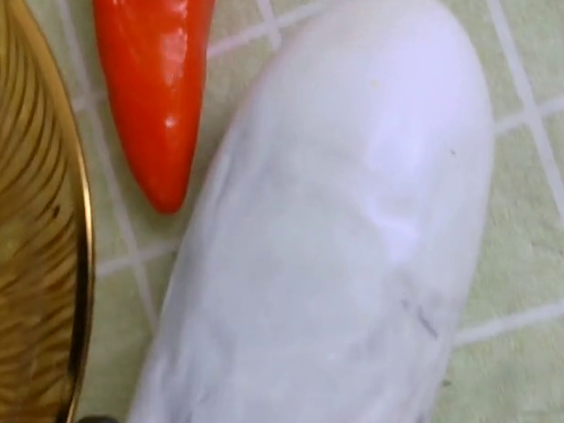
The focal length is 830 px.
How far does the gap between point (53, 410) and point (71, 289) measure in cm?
2.7

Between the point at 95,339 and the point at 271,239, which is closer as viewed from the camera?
the point at 271,239

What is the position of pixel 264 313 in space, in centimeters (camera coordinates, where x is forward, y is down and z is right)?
(13.6, 1.7, -0.3)

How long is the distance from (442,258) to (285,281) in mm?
27

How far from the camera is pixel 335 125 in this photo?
0.141 metres

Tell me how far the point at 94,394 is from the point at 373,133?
3.96 inches

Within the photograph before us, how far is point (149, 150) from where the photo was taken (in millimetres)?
182

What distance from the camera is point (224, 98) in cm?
19.8

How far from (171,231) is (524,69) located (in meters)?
0.088

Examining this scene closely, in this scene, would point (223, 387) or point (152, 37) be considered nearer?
point (223, 387)

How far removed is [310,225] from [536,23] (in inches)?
3.13

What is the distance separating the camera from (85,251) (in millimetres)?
168

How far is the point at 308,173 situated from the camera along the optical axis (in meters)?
0.140

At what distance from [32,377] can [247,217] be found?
0.077 meters

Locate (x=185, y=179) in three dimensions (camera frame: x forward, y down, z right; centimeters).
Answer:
(18.6, -0.7, -2.1)

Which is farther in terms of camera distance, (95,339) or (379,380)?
(95,339)

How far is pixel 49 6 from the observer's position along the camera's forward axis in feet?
0.698

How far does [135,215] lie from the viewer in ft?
0.656

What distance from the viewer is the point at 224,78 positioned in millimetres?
198

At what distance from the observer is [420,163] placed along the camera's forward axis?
13.8 centimetres

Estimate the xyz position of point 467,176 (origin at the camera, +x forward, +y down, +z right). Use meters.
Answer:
(0.143, -0.006, 0.032)
